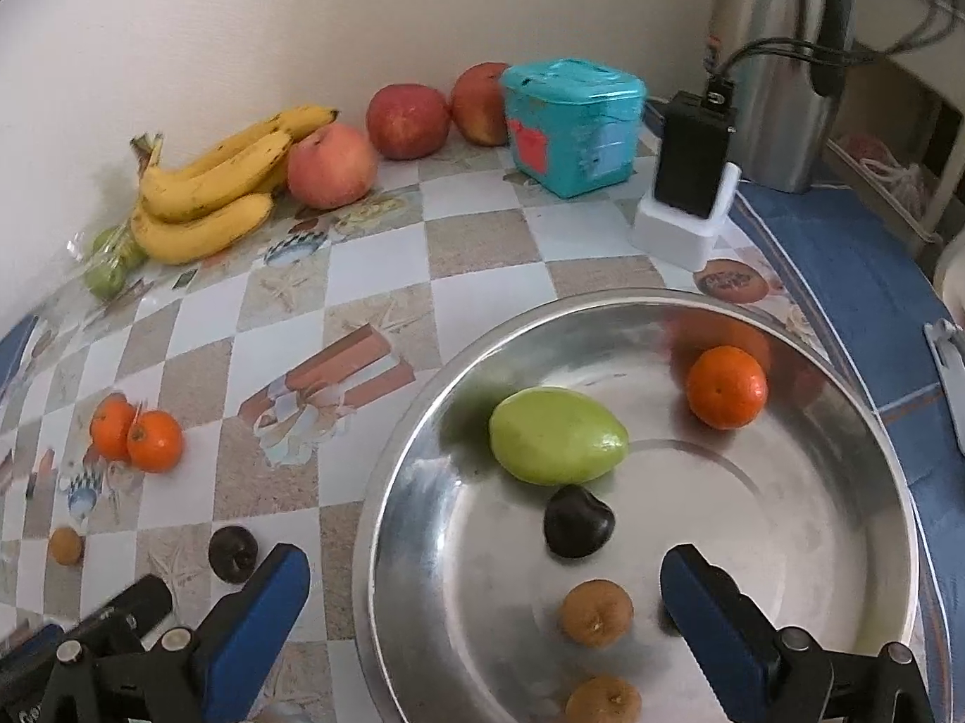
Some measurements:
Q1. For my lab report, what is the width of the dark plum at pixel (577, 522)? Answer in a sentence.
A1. Width-wise, the dark plum at pixel (577, 522) comes in at 2.7 centimetres.

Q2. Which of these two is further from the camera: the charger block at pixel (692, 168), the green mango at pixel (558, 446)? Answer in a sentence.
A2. Comparing how far the charger block at pixel (692, 168) and the green mango at pixel (558, 446) are from the camera, the farther is the charger block.

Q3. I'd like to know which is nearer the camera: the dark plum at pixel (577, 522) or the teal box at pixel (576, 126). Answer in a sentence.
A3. Depth-wise, of the dark plum at pixel (577, 522) and the teal box at pixel (576, 126), the nearer is the dark plum.

